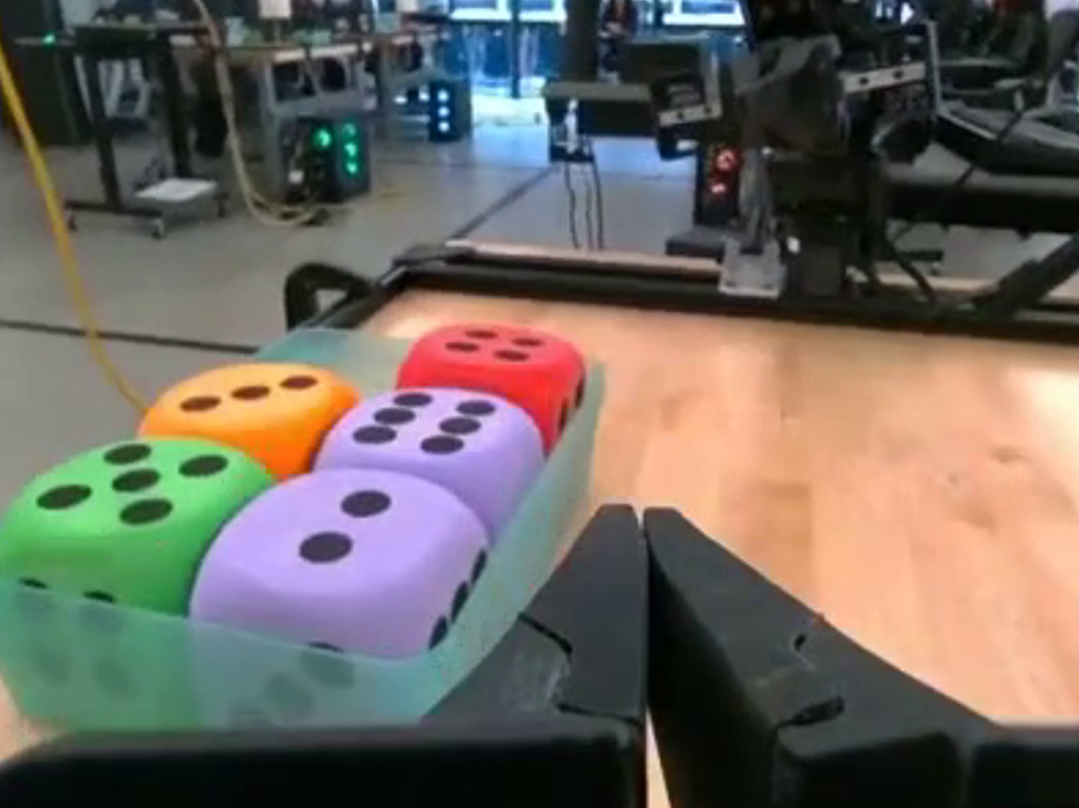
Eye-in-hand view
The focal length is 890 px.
### If the two were slid sideways, each keeping its distance from the camera, until they overlapped in the picture, which of the red die @ (516,362) or the purple dice @ (340,568) would be on top?
the purple dice

### If the gripper drifted off the red die @ (516,362) and ended up over the purple dice @ (340,568), which way did it drift, left or right?
left

### An arrow drawn on the photo from the purple dice @ (340,568) to the green die @ (108,527) points which way horizontally, right or left?
left

### If someone said the red die @ (516,362) is nearer the camera than the purple dice @ (340,568), would they be right or wrong?
wrong

### In the camera's image, would moving the green die @ (108,527) straight to the right head it toward the red die @ (516,362)?
yes

### A scan reads the image's pixels row by row starting from the bottom. Which does it reach first, the purple dice @ (340,568) or the orange die @ (261,406)?
the purple dice

